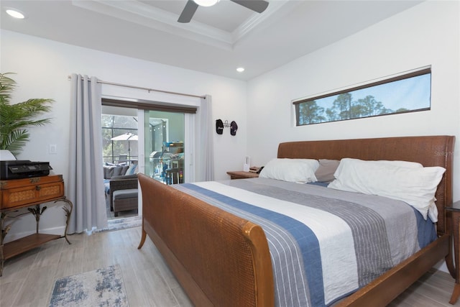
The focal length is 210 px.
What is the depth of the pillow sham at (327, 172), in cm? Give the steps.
Edges: (317, 180), (340, 160)
Real size ≈ 36.9 cm
Size in the image = √((340 − 317)² + (180 − 160)²) = 30 px
Distance from the camera = focal length × real size / size in the image = 210 × 36.9 / 30 = 258.3 cm
